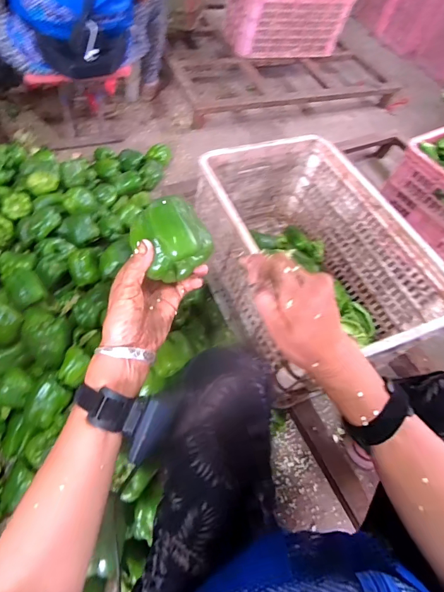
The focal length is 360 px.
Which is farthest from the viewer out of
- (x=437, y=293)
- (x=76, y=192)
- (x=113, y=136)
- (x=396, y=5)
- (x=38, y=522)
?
(x=396, y=5)

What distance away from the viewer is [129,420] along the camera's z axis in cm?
37.7

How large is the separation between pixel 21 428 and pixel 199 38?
75.80 inches

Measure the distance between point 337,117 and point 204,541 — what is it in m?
1.584

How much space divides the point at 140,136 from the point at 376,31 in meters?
1.342

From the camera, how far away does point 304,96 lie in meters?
1.439

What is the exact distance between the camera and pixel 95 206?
99.1 centimetres

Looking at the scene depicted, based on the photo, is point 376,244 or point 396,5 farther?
point 396,5

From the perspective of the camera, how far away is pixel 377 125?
1509 mm

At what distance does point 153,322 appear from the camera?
0.398m

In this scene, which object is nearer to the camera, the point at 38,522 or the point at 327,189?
the point at 38,522

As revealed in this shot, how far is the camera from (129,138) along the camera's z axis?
1324mm

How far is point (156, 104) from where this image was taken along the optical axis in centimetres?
143.6

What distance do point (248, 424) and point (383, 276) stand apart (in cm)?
55.9

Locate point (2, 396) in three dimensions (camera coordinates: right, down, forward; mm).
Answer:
(-445, 195, 726)

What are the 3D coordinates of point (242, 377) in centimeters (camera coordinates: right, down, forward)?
(2.0, 8.7, 44.1)

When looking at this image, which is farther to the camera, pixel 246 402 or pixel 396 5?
pixel 396 5

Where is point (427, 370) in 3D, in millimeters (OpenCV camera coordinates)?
(456, 153, 922)

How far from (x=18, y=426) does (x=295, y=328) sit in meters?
0.675

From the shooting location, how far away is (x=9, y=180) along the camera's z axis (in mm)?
998

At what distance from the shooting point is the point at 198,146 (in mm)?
1338

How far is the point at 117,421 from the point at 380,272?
0.692m

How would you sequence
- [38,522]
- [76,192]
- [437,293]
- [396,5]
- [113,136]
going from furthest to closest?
[396,5] → [113,136] → [76,192] → [437,293] → [38,522]
